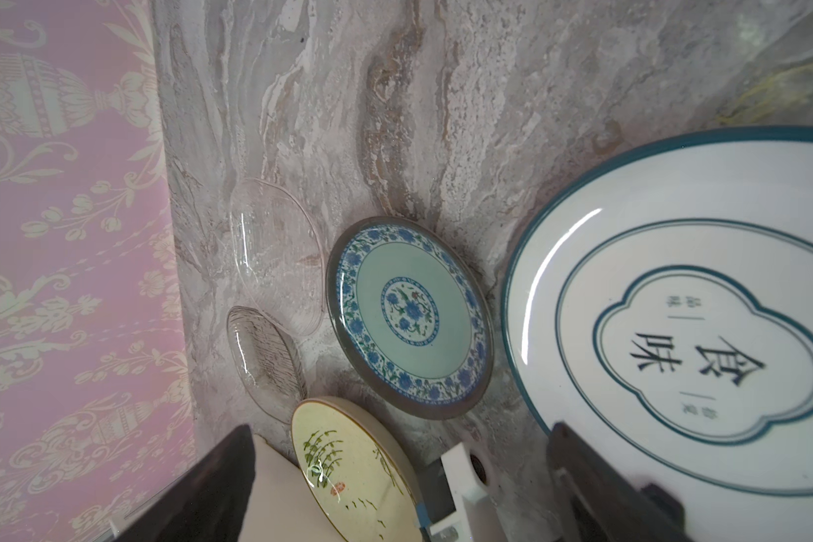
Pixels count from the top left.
**Question:** Looking at this photo's reflection in a mirror, which side of the picture is the white dark-rimmed plate seen at 690,324 on, right or left?
**Answer:** left

**Question:** Measuring x from the photo's centre, increasing to the left, is the white dark-rimmed plate seen at 690,324's horizontal error negative or positive?
**Answer:** negative

